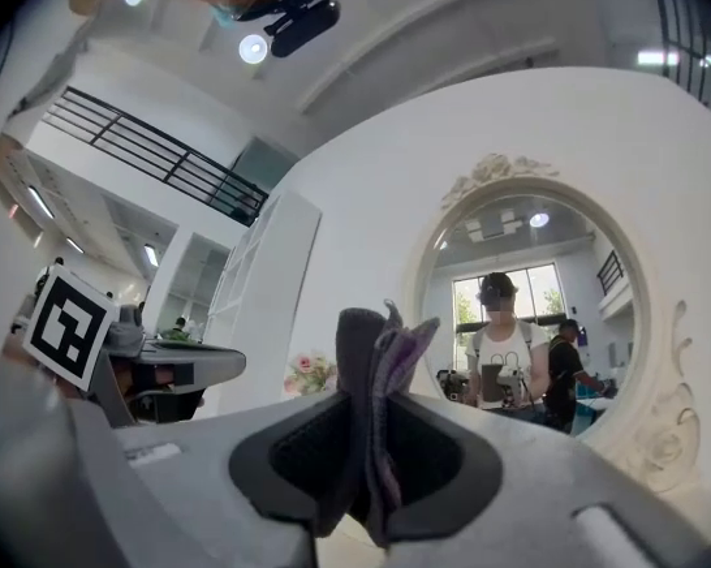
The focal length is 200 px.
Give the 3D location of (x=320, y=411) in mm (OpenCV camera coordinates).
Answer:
(-15, 54, 75)

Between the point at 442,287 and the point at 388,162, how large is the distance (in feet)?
2.29

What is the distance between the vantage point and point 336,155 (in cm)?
148.3

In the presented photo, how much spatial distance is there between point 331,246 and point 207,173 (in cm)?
357.4

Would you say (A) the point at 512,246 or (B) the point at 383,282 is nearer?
(A) the point at 512,246

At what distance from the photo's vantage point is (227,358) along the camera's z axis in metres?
0.17

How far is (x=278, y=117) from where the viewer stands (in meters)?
3.42

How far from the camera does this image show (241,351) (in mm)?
695

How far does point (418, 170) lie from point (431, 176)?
0.303ft

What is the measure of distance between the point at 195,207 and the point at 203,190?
671 mm

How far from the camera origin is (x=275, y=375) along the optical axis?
30.42 inches

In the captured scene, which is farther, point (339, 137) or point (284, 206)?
point (339, 137)

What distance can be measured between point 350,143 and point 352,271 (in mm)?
1247

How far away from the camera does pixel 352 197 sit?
945 mm

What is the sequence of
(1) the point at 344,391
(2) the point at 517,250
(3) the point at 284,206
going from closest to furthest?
(1) the point at 344,391, (2) the point at 517,250, (3) the point at 284,206

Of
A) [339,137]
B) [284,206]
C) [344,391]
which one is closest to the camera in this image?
[344,391]

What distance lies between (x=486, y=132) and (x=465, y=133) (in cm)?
8.5

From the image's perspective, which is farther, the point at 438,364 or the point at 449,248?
the point at 449,248

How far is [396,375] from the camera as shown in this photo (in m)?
0.10

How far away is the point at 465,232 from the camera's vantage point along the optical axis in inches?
18.30

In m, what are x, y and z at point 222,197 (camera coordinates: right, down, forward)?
(-2.316, -1.506, 2.942)

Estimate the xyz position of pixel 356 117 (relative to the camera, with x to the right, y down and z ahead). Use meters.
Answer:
(-0.037, -3.589, 3.560)

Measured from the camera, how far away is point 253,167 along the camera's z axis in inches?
140.39
